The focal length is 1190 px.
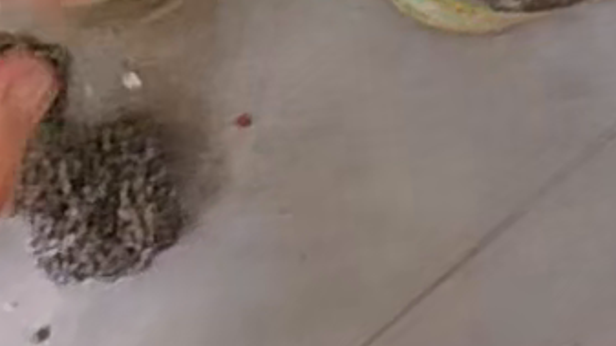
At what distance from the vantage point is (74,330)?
574mm

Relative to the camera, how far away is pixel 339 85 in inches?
22.57

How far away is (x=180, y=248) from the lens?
1.893ft

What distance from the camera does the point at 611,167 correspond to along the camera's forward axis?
58.0 centimetres

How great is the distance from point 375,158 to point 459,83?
53mm

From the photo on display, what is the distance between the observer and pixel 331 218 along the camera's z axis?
580 millimetres

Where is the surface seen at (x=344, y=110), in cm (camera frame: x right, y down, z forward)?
(1.7, -3.0, 57.5)

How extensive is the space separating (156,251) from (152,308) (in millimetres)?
39

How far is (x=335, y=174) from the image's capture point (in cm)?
57.8

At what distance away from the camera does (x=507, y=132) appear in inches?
22.58

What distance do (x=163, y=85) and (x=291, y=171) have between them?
74 mm

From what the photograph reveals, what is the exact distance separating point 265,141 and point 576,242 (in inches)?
6.13

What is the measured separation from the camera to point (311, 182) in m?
0.579

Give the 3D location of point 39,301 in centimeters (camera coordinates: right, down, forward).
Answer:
(-13.0, 6.2, 57.3)

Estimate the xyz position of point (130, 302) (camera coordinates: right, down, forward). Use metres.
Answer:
(-0.086, 0.063, 0.576)

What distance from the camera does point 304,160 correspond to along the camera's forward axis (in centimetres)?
57.9

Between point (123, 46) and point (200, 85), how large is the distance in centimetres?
4.2

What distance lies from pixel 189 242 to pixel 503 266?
15.1 cm
